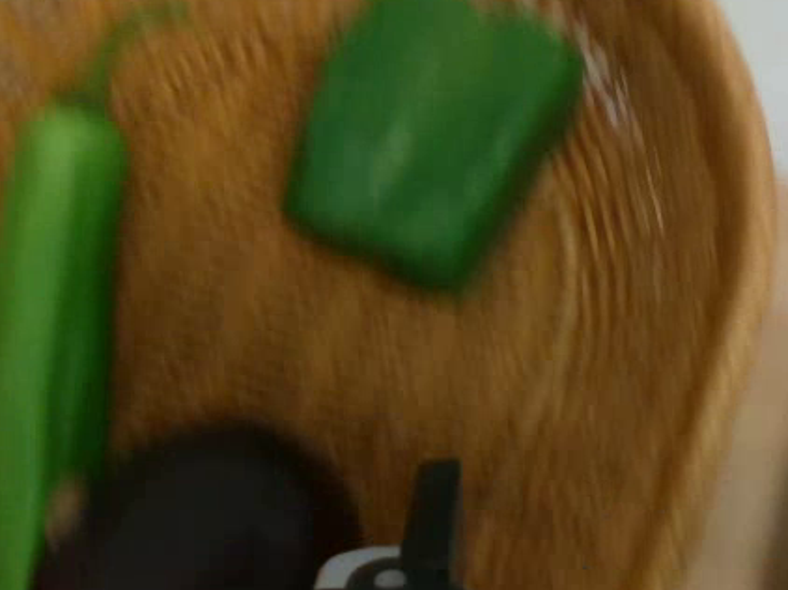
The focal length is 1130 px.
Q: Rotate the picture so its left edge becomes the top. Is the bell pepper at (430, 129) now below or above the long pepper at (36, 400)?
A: below
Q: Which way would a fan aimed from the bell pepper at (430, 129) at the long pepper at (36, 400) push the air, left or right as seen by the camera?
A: left
